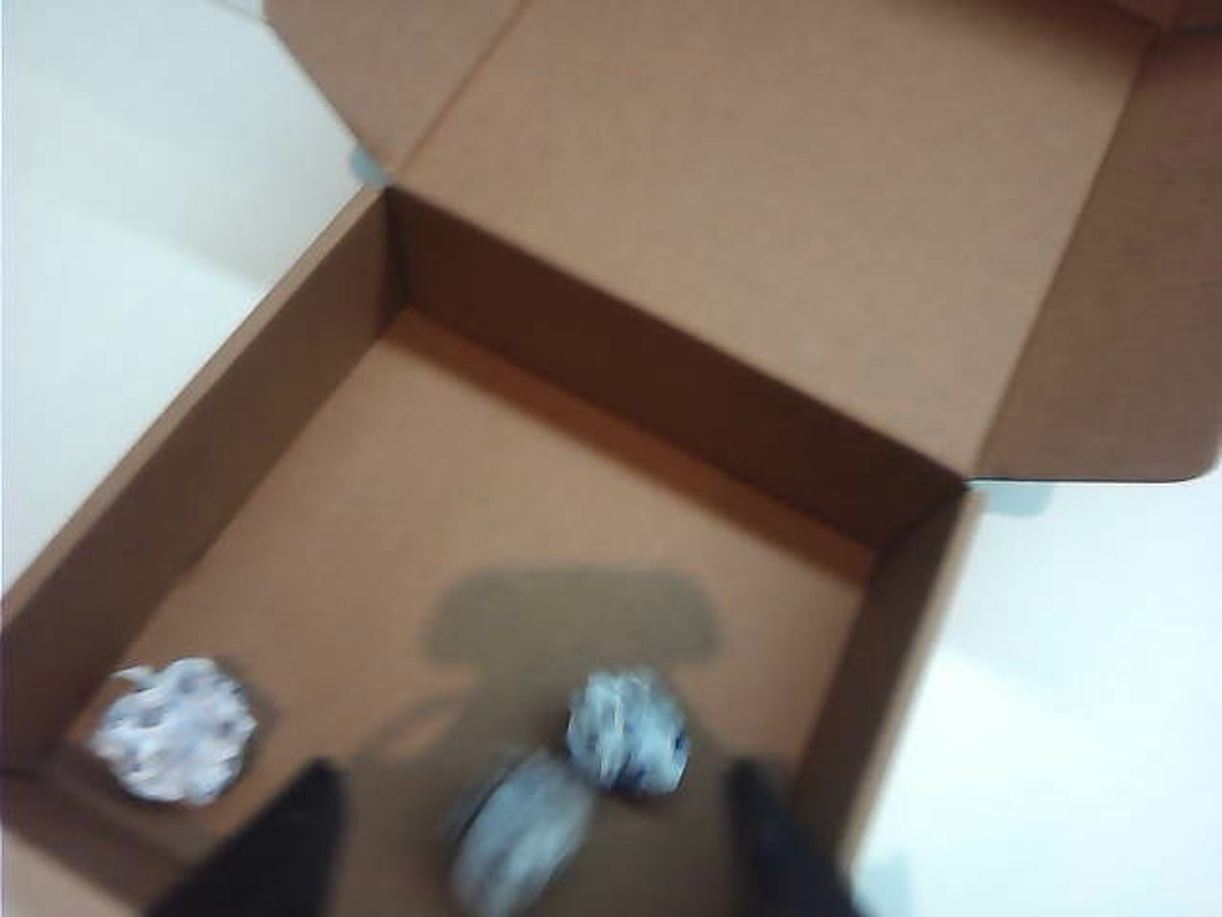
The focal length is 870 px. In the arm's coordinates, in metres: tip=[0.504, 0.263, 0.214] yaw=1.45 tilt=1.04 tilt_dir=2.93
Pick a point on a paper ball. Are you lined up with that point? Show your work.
Paper ball: pixel (172, 740)
Spot straight below the gripper: (506, 856)
Gap right in the image ≈ -0.087 m
Gap up in the image ≈ 0.025 m
Image right, in the arm's axes = (cos(yaw), sin(yaw)) = (cos(1.45), sin(1.45)) = (0.121, 0.993)
Image up, in the arm's axes = (-sin(yaw), cos(yaw)) = (-0.993, 0.121)
Move = gap right × image right + gap up × image up = -0.087 × (0.121, 0.993) + 0.025 × (-0.993, 0.121) = (-0.035, -0.083) m
New position = tip + move = (0.504, 0.263) + (-0.035, -0.083) = (0.469, 0.180) m
Distance to move = √((-0.035)² + (-0.083)²) = 0.090 m
Lined up (within 0.02 m)? 0.090 ≥ 0.02, so no
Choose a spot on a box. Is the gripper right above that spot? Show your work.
Box: pixel (757, 276)
Spot straight below the gripper: (506, 856)
Gap right in the image ≈ 0.062 m
Gap up in the image ≈ 0.160 m
Image right, in the arm's axes = (cos(yaw), sin(yaw)) = (cos(1.45), sin(1.45)) = (0.121, 0.993)
Image up, in the arm's axes = (-sin(yaw), cos(yaw)) = (-0.993, 0.121)
Move = gap right × image right + gap up × image up = 0.062 × (0.121, 0.993) + 0.160 × (-0.993, 0.121) = (-0.151, 0.081) m
New position = tip + move = (0.504, 0.263) + (-0.151, 0.081) = (0.353, 0.344) m
Distance to move = √((-0.151)² + 0.081²) = 0.171 m
Lined up (within 0.02 m)? 0.171 ≥ 0.02, so no
